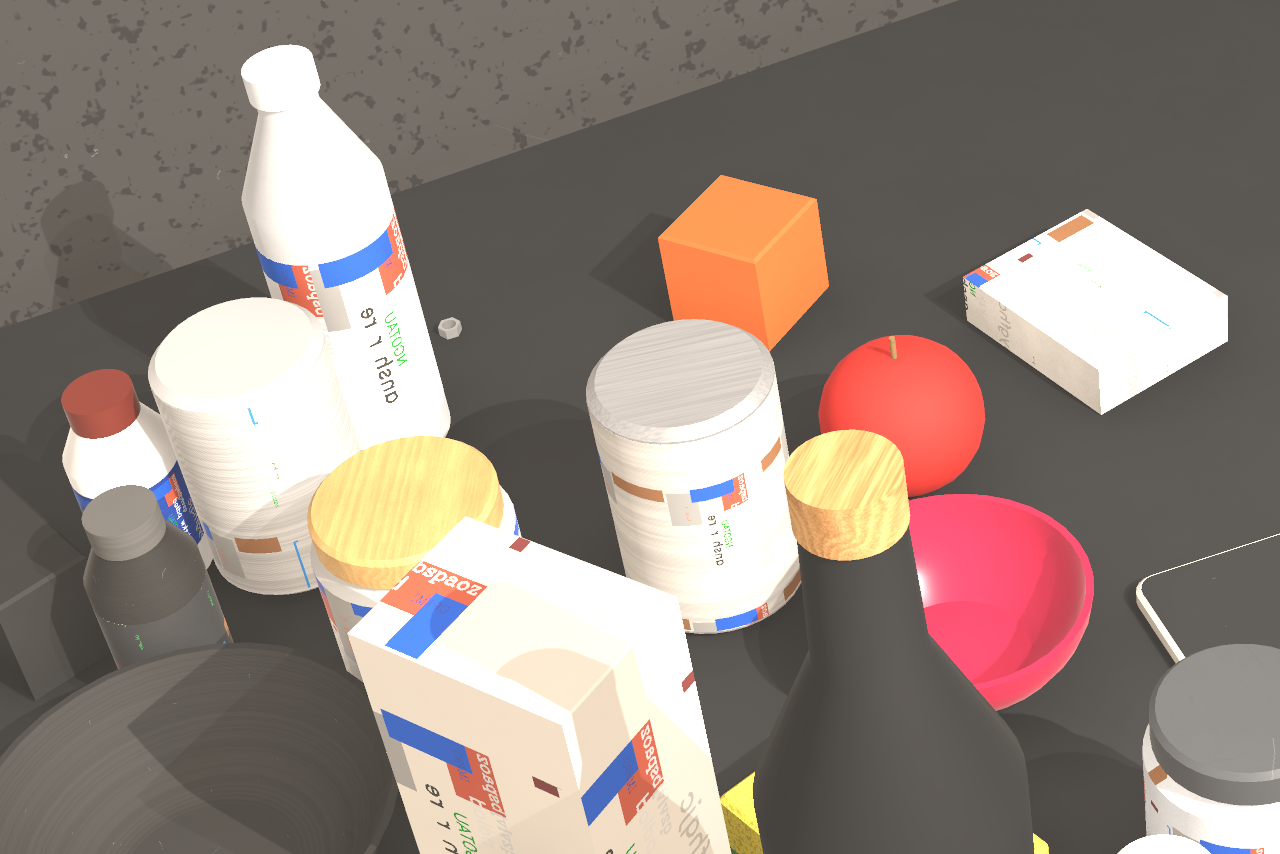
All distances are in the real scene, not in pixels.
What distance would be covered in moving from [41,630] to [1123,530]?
1.461 feet

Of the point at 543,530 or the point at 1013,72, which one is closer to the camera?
the point at 543,530

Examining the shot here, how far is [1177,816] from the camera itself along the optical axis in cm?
80.3

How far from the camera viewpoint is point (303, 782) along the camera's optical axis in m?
0.979

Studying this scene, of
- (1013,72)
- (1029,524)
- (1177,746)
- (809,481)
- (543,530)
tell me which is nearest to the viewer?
(809,481)

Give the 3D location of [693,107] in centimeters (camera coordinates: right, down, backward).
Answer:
(2.8, -16.7, -131.9)

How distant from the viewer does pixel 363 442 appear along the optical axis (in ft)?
3.668

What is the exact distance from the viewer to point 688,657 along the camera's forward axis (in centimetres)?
81.3

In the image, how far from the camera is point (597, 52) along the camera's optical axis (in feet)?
4.406

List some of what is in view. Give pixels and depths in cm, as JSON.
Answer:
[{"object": "box", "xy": [1096, 310], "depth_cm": 109.4}, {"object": "cube", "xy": [745, 258], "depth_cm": 112.1}]

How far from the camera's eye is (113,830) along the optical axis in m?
0.979

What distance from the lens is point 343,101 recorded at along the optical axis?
4.284 ft

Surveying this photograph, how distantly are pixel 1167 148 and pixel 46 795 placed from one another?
2.010 feet

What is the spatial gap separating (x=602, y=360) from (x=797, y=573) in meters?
0.121

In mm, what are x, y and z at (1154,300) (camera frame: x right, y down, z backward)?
(223, -55, -1093)

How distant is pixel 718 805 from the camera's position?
0.858 metres

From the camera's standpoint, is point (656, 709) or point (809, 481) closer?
point (809, 481)

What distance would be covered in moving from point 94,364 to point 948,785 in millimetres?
676
